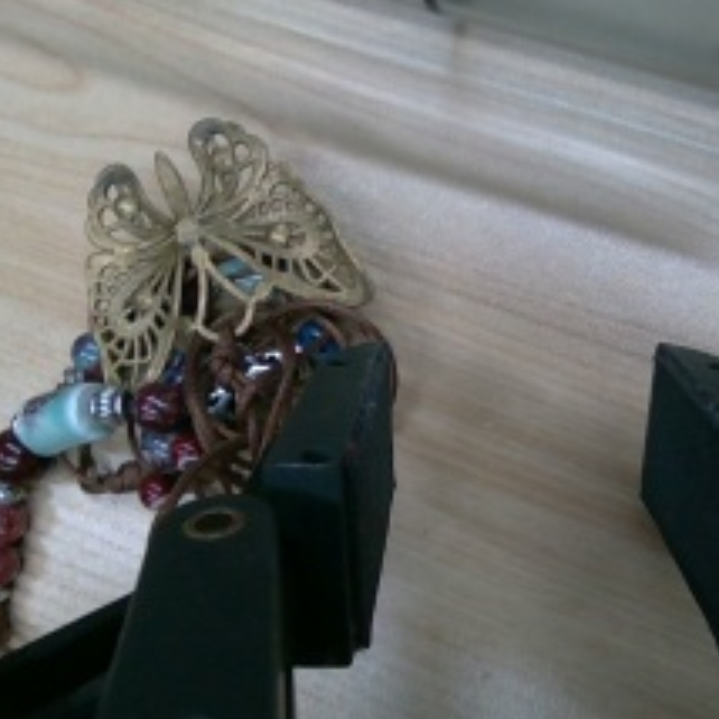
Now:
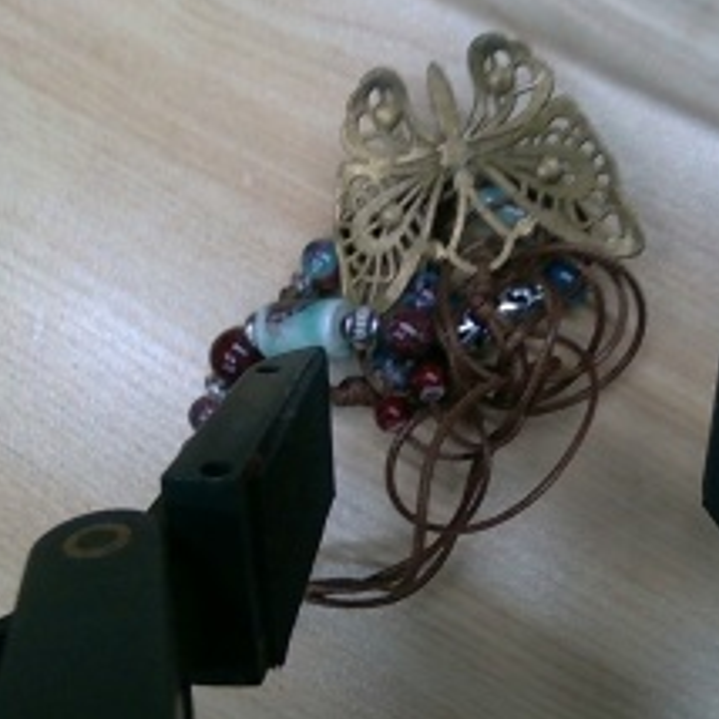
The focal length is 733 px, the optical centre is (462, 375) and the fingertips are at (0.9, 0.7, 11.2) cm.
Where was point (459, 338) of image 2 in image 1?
[206, 404]
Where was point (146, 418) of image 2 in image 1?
out of view
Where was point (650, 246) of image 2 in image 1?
[400, 295]
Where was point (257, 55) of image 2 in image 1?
[35, 177]
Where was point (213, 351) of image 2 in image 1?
out of view
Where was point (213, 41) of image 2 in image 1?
out of view
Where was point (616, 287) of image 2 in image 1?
[361, 336]
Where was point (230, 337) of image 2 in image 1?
[2, 438]
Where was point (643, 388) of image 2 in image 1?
[417, 435]
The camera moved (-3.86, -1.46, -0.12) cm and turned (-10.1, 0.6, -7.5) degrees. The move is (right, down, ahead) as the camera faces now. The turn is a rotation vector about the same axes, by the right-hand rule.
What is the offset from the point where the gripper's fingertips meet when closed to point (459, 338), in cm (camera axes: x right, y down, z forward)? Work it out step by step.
In image 1: (206, 404)
Lens distortion: small
Corrected for the turn = (206, 404) rotated by (10.1, -0.6, 7.5) degrees = (201, 239)
Shift in x = 201 - 459 = -258 px
Pixels from centre = 201 - 462 = -261 px
Depth = (focal length * move right - pixels from centre * move ahead) / shift = (733 * (-3.86) - (-261) * (-0.12)) / (-258) = (-2829.38 - 31.32) / (-258) = -2860.7 / (-258) = 11.1 cm
Right of the camera = (x - centre x) * depth / focal length = (459 - 462) * 11.1 / 733 = 0.0 cm
Down from the camera = (y - centre y) * depth / focal length = (338 - 375) * 11.1 / 733 = -0.6 cm
From the fingertips = (right, down, depth) - fingertips = (0.0, -0.6, 11.1) - (0.9, 0.7, 11.2) = (-0.9, -1.3, -0.1) cm
If I closed now, would that point be between the fingertips? maybe
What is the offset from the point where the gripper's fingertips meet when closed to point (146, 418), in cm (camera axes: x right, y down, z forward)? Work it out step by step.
In image 1: out of view, so can't triangulate
Estimated depth ~ 13.0 cm
Right of the camera = (x - centre x) * depth / focal length = (146 - 462) * 13.0 / 733 = -5.6 cm
Down from the camera = (y - centre y) * depth / focal length = (418 - 375) * 13.0 / 733 = 0.8 cm
From the fingertips = (right, down, depth) - fingertips = (-5.6, 0.8, 13.0) - (0.9, 0.7, 11.2) = (-6.5, 0.1, 1.8) cm
If I closed now, would that point be between the fingertips? no
